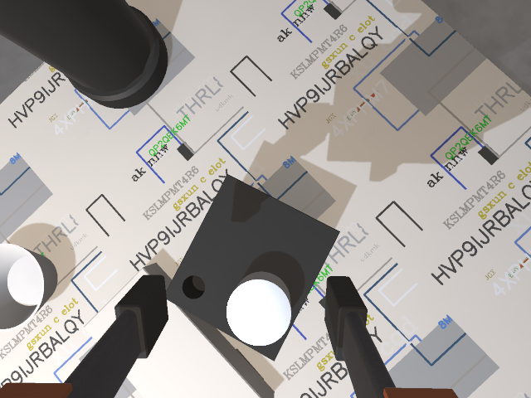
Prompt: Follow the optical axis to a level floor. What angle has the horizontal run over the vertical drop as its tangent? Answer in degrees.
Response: 6

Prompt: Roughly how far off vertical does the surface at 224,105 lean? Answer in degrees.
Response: 90

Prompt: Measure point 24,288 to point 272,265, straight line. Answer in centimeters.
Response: 24

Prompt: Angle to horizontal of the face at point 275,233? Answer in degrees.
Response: 0

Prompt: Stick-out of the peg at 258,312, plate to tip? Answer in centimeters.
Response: 2

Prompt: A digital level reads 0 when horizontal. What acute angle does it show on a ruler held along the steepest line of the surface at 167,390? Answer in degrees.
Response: 0

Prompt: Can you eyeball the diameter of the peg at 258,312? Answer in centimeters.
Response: 4

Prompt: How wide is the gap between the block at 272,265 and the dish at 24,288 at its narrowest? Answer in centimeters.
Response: 11

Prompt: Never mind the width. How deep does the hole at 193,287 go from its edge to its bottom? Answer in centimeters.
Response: 2

